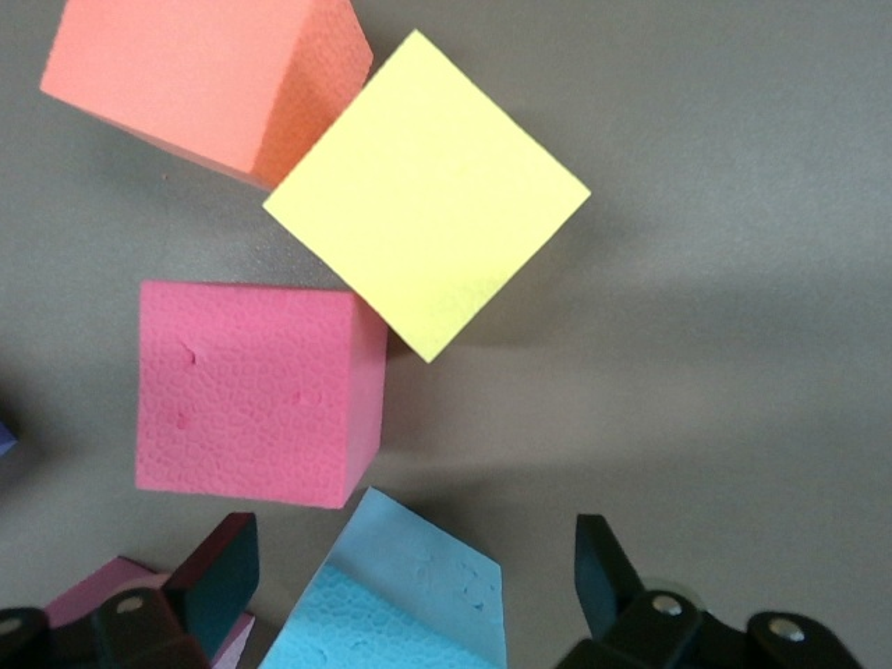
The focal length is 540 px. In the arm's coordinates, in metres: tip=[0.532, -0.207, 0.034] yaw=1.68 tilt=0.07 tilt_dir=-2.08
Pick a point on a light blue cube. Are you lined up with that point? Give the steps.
Light blue cube: at (399, 591)
Going straight down, the gripper lands at: (429, 497)
Error right in the picture: about -0.003 m
Error up in the picture: about -0.009 m
Picture right, in the arm's axes = (cos(yaw), sin(yaw)) = (cos(1.68), sin(1.68)) = (-0.109, 0.994)
Picture up, in the arm's axes = (-sin(yaw), cos(yaw)) = (-0.994, -0.109)
Move = error right * picture right + error up * picture up = -0.003 * (-0.109, 0.994) + (-0.009) * (-0.994, -0.109) = (0.009, -0.002) m
Goal = tip + move = (0.532, -0.207) + (0.009, -0.002) = (0.541, -0.209) m
Distance to move = sqrt(0.009^2 + (-0.002)^2) = 0.009 m
Lined up (within 0.02 m)? 0.009 < 0.02, so yes
